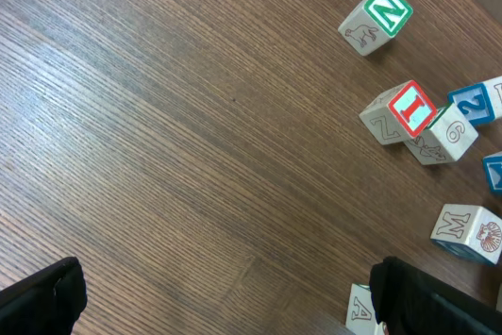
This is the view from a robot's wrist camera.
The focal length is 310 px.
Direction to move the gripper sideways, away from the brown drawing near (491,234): left.
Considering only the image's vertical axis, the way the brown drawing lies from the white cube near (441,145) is down.
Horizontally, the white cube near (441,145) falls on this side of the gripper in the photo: right
